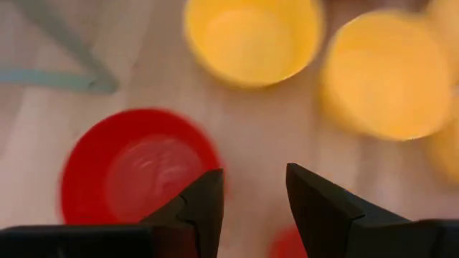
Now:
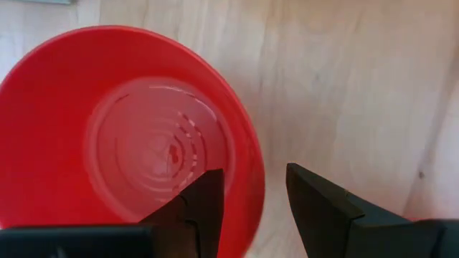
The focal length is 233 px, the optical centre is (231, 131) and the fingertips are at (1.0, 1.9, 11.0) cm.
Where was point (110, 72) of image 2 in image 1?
[136, 134]
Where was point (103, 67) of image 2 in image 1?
[133, 130]
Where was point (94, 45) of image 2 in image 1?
[134, 119]
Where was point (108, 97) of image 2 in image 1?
[129, 148]
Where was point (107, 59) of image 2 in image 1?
[138, 126]
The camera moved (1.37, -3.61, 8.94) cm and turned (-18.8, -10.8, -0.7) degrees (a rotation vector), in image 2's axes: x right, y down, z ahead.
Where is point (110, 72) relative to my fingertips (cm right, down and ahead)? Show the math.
Match in image 1: (136, 134)
Lens distortion: small
Corrected for the turn = (136, 134) rotated by (18.8, 10.8, 0.7) degrees = (181, 56)
Disparity in x = 181 - 110 = 71 px
Pixels from centre = 181 - 231 = -50 px
Depth = (focal length × move right - pixels from centre × move ahead) / disparity = (233 × 1.37 - (-50) × 8.94) / 71 = (319.21 - (-447)) / 71 = 766.21 / 71 = 10.8 cm
Right of the camera = (x - centre x) × depth / focal length = (110 - 231) × 10.8 / 233 = -5.6 cm
Down from the camera = (y - centre y) × depth / focal length = (72 - 131) × 10.8 / 233 = -2.7 cm
Offset = (right, down, depth) - fingertips = (-5.6, -2.7, 10.8) - (1.0, 1.9, 11.0) = (-6.6, -4.6, -0.2) cm
If I closed now, would that point be between the fingertips? no
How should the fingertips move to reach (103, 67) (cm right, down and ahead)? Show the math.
Match in image 1: (133, 130)
Lens distortion: small
Corrected for the turn = (133, 130) rotated by (18.8, 10.8, 0.7) degrees = (178, 52)
Disparity in x = 178 - 103 = 75 px
Pixels from centre = 178 - 231 = -53 px
Depth = (focal length × move right - pixels from centre × move ahead) / disparity = (233 × 1.37 - (-53) × 8.94) / 75 = (319.21 - (-473.82)) / 75 = 793.03 / 75 = 10.6 cm
Right of the camera = (x - centre x) × depth / focal length = (103 - 231) × 10.6 / 233 = -5.8 cm
Down from the camera = (y - centre y) × depth / focal length = (67 - 131) × 10.6 / 233 = -2.9 cm
Offset = (right, down, depth) - fingertips = (-5.8, -2.9, 10.6) - (1.0, 1.9, 11.0) = (-6.8, -4.8, -0.4) cm
If I closed now, would that point be between the fingertips? no
